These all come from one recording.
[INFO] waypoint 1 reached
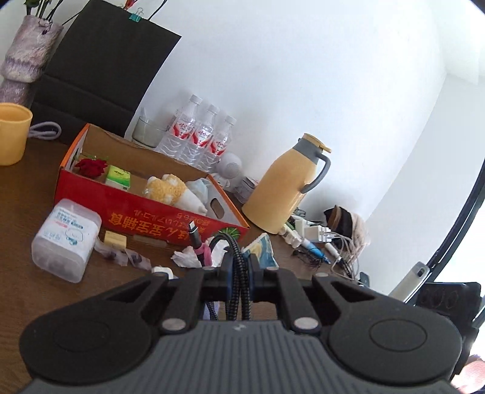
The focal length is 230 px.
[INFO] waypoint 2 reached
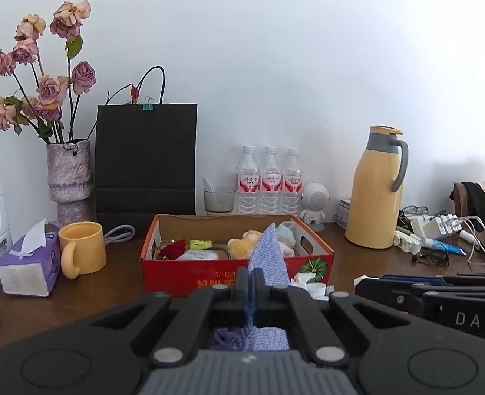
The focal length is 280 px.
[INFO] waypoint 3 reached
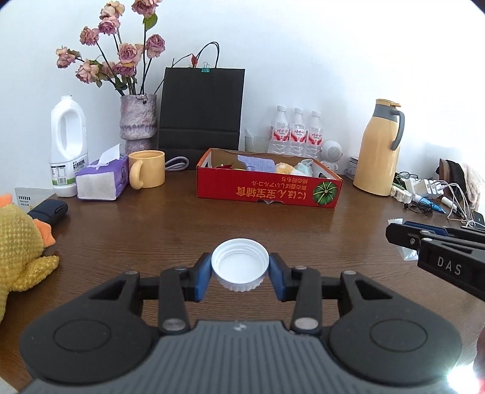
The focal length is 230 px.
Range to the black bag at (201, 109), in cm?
64.0 cm.

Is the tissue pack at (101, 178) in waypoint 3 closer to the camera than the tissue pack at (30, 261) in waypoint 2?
Nope.

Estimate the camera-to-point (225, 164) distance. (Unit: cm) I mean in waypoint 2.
77.2 cm.

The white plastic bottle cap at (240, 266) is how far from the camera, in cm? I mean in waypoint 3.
13.3 cm.

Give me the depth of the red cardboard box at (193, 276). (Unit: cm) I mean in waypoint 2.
42.5 cm.

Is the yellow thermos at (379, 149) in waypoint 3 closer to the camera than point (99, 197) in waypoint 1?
Nope.

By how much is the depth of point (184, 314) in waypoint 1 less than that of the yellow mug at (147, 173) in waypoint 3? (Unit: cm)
44.8 cm.

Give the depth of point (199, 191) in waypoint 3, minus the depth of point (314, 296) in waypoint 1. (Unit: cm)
40.4 cm.

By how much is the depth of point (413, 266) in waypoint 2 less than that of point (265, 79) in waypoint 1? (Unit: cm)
8.6 cm.

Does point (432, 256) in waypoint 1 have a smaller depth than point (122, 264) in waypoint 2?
Nope.

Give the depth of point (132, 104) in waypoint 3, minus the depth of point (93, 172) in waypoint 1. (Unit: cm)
26.7 cm.

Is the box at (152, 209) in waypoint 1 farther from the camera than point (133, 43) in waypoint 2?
Nope.

